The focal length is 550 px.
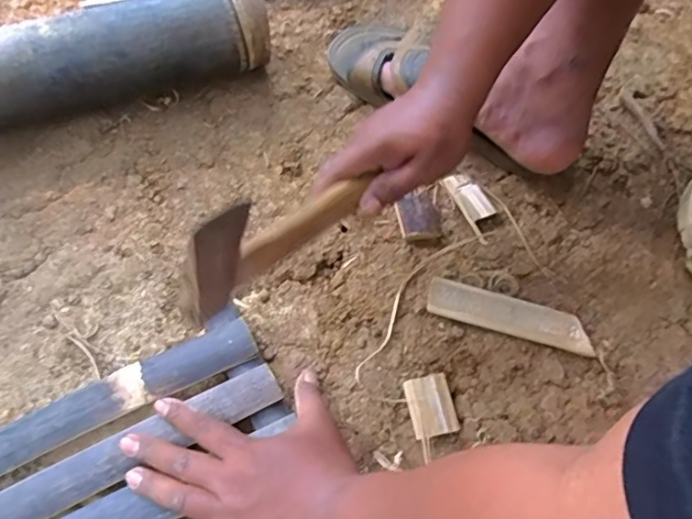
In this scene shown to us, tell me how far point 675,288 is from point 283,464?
40.8 cm

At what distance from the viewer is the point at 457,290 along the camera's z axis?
0.523m

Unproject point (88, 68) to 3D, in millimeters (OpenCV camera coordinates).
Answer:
(-250, -185, 516)

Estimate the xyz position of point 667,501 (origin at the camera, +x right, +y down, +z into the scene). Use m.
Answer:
(0.081, 0.061, 0.149)

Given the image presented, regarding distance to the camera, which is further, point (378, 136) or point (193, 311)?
point (378, 136)

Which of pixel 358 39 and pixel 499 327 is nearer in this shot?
pixel 499 327

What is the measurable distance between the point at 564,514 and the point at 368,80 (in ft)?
1.637

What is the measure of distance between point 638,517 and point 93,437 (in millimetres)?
384

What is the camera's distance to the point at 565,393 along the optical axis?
50.0cm

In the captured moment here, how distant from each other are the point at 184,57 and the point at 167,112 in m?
0.072

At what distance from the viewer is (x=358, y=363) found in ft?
1.600

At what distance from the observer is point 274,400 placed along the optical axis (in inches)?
17.54

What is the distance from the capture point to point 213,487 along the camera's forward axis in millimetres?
382

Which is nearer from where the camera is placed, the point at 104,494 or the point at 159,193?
the point at 104,494

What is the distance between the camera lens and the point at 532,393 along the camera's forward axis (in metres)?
0.496

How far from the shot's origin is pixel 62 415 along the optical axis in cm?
41.3

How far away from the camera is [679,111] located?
657mm

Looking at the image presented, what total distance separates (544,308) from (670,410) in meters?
0.373

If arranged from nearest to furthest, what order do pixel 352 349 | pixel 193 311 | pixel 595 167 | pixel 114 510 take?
1. pixel 193 311
2. pixel 114 510
3. pixel 352 349
4. pixel 595 167

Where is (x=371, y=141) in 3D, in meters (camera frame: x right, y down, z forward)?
(0.017, -0.088, 0.421)

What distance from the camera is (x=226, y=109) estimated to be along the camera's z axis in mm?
604

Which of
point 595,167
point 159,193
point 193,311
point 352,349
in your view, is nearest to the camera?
point 193,311

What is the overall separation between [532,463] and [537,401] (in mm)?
312
